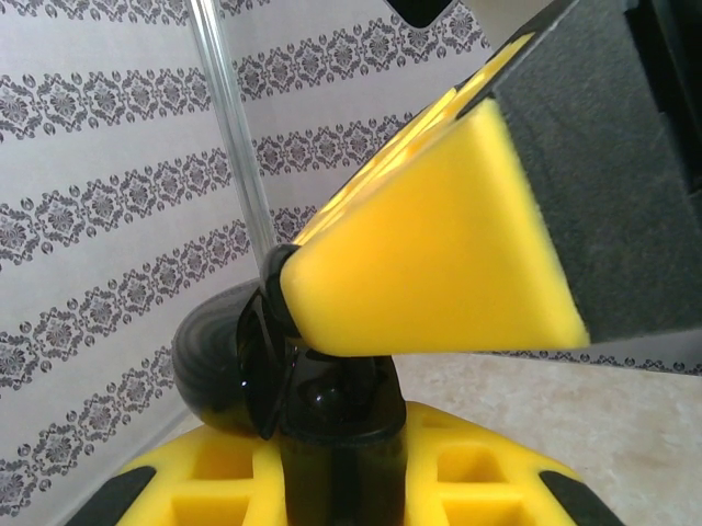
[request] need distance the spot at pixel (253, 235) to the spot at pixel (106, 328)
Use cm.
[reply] Straight-line distance, the spot at pixel (253, 235) to the spot at pixel (106, 328): 33.1 centimetres.
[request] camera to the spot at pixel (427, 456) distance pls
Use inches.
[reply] The estimated depth of the spot at pixel (427, 456) from the camera is 2.5 inches.
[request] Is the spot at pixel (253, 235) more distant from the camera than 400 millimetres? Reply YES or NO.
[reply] YES
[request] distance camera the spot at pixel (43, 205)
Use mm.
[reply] The spot at pixel (43, 205) lies at roughly 524 millimetres from the camera.
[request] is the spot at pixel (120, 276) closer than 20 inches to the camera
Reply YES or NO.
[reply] NO
